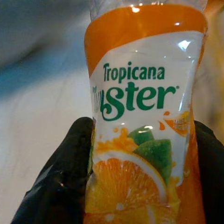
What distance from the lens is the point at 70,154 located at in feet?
0.212

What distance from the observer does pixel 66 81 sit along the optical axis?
216mm

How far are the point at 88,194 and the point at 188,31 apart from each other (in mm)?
62

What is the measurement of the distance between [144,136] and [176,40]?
0.032m

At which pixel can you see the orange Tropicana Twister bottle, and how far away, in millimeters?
(140, 93), 60 millimeters

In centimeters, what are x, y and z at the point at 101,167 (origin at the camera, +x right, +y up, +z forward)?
(-0.3, -1.8, 6.1)

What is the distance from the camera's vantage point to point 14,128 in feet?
0.621

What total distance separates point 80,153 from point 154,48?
43 mm

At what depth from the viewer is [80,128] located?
0.252 ft

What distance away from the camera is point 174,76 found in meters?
0.059

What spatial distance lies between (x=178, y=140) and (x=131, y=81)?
2.4 centimetres

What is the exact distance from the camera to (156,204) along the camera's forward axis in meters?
0.055

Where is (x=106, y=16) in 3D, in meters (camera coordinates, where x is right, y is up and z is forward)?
(-0.002, 0.032, 0.063)

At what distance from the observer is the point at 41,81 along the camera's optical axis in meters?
0.215

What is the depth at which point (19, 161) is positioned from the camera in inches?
6.82
